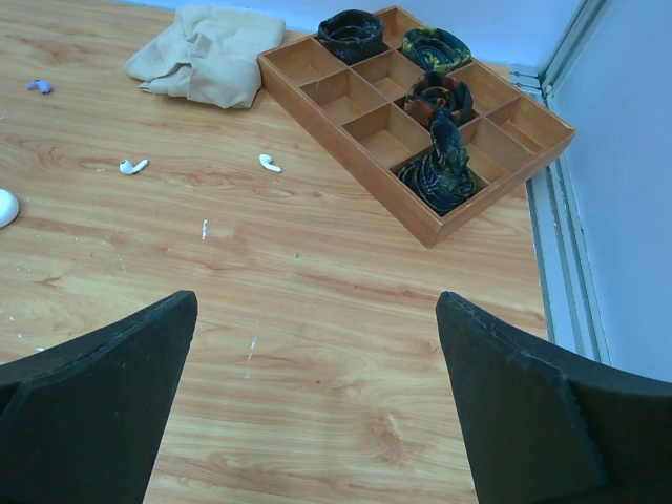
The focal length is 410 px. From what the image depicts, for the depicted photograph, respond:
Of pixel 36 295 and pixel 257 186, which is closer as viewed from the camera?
pixel 36 295

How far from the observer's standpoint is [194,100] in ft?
1.745

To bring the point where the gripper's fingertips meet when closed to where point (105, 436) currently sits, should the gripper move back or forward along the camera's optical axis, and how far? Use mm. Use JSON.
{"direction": "back", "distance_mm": 59}

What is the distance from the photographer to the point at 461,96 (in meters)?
0.511

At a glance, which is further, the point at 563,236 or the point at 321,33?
the point at 321,33

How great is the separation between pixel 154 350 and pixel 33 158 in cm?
50.1

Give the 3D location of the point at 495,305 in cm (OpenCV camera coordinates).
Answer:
(17.2, 5.9, 43.1)

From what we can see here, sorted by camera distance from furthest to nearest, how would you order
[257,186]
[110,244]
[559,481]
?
[257,186]
[110,244]
[559,481]

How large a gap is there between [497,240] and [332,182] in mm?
207

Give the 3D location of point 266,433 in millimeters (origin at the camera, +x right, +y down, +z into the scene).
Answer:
(-57, 157, 347)

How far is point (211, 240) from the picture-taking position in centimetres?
44.4

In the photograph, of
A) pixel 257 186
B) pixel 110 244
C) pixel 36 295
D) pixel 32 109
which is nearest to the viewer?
pixel 36 295

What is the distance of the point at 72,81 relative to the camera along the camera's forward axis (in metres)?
0.561

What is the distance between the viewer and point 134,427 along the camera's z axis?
0.341 ft

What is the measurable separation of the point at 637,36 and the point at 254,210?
0.520 m

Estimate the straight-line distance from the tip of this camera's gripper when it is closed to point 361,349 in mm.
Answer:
259

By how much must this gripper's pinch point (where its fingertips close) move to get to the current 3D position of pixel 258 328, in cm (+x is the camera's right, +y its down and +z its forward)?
(-6.6, 5.7, 24.8)

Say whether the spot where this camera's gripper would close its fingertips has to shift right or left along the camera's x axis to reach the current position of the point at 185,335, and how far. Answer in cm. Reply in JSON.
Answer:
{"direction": "left", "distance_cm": 4.4}

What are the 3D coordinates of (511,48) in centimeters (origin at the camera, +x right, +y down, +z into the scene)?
(30.3, -33.9, 68.4)

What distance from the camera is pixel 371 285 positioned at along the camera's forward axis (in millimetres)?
432

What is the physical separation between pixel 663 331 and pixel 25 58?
86.0 cm

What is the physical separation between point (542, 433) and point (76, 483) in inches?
3.66

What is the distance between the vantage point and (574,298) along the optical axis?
1.543 feet

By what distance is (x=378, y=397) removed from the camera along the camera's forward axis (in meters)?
0.371

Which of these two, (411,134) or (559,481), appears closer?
(559,481)

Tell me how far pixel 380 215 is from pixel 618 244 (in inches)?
11.16

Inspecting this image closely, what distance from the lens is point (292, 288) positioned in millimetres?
423
